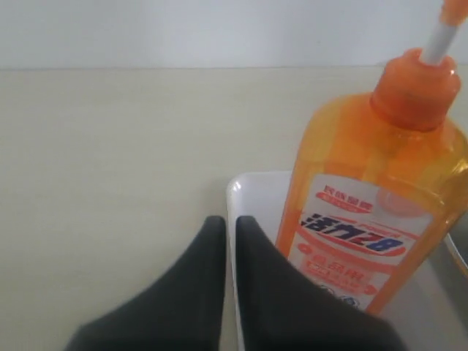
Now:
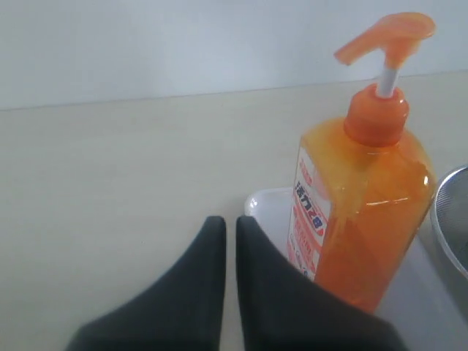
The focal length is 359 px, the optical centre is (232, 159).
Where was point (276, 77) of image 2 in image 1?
[277, 54]
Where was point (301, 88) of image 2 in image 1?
[303, 69]
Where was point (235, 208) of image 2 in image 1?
[217, 190]
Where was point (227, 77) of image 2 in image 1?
[223, 50]
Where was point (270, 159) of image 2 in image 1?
[262, 141]
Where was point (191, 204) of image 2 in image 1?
[169, 183]
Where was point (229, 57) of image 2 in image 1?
[226, 27]
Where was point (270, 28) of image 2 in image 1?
out of view
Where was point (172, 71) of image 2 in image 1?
[163, 38]
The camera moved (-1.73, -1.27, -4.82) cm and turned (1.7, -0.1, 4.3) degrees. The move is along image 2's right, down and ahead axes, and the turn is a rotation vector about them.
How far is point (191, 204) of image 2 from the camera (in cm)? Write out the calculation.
Same point in image 1: (169, 183)
Lens distortion: small
Without the rotation = (169, 183) rotated by (-1.7, 0.1, -4.3) degrees = (172, 198)
Parallax in x = 172 - 191 = -19 px
Pixels from centre = 172 - 232 = -60 px
Depth = (focal length * move right - pixels from centre * move ahead) / parallax = (359 * (-1.73) - (-60) * (-4.82)) / (-19) = (-621.07 - 289.2) / (-19) = -910.27 / (-19) = 47.9 cm
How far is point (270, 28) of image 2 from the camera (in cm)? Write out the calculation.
Same point in image 1: out of view, so can't triangulate
Depth by eye ≈ 59.9 cm
